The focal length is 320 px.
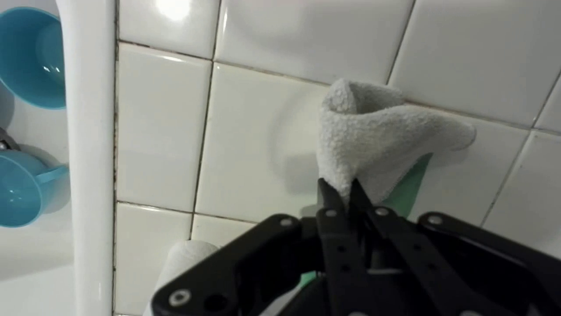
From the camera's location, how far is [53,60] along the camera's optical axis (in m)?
0.349

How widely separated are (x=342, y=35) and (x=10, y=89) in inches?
13.49

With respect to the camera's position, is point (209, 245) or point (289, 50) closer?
point (289, 50)

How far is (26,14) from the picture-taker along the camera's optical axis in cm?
30.6

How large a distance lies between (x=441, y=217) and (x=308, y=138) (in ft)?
0.372

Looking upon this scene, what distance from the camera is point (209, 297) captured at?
0.279ft

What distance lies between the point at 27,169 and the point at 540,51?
0.513m

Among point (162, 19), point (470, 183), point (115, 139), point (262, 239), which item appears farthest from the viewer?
point (470, 183)

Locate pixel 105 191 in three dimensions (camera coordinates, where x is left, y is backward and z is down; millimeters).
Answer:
(125, -227, 22)

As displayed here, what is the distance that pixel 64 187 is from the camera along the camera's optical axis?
42.0 cm

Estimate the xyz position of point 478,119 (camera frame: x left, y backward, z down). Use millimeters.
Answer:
(-133, -219, -28)

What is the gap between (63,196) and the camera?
42.7cm

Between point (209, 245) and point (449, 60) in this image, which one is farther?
point (209, 245)

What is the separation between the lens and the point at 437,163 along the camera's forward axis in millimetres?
230

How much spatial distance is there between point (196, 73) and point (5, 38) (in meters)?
0.262

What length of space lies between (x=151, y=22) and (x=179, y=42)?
0.060ft

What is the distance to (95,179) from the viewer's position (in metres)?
0.223

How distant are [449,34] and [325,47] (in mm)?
77

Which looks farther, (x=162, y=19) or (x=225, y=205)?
(x=225, y=205)

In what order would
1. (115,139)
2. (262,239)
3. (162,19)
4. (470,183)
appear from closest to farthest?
(262,239) → (162,19) → (115,139) → (470,183)

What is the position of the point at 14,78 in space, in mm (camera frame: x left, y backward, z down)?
(279, -334, -85)

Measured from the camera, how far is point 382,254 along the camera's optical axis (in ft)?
0.363

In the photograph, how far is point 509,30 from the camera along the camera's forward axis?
0.198 metres
